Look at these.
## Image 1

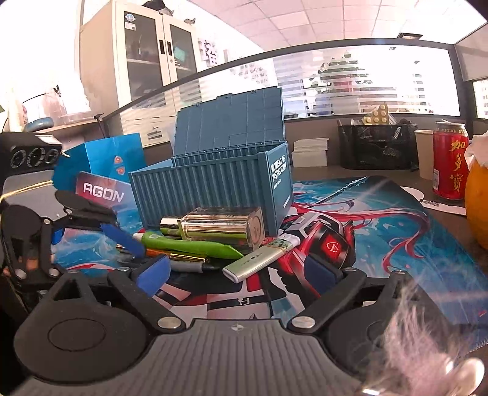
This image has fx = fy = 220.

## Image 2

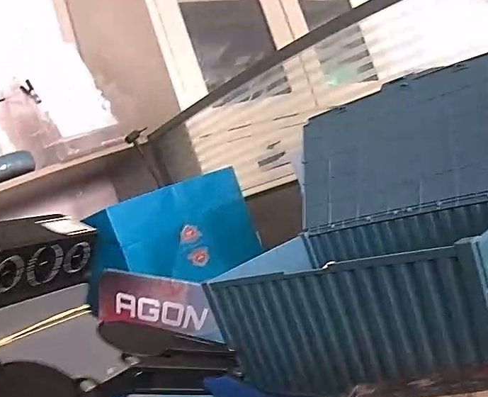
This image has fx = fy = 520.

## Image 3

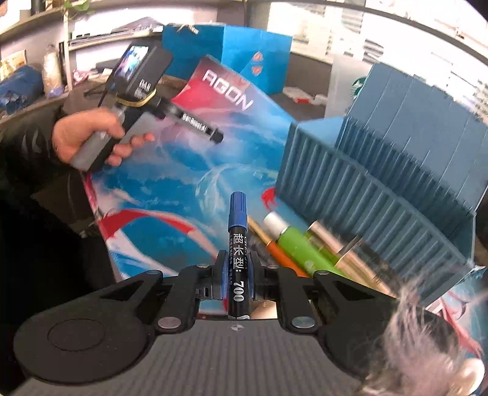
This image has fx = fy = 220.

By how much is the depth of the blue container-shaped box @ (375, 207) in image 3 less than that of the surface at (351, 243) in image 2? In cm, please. 23.8 cm
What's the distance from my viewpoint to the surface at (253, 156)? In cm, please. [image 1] 23.2 cm
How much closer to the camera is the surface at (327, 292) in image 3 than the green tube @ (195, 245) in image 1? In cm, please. 15.4 cm
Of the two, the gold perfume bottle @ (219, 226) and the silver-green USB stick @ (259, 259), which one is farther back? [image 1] the gold perfume bottle
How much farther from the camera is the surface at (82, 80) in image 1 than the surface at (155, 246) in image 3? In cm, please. 82.5 cm
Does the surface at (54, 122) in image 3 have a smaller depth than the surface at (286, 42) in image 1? yes
